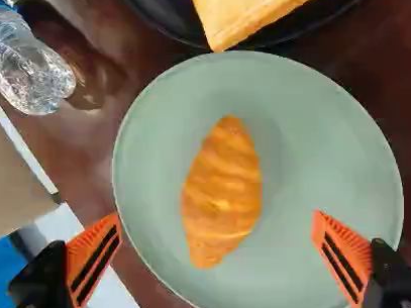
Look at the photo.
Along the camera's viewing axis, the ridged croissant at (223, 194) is 18.5 centimetres out.
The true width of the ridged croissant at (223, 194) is 6.6 centimetres.
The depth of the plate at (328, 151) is 18.5 centimetres.
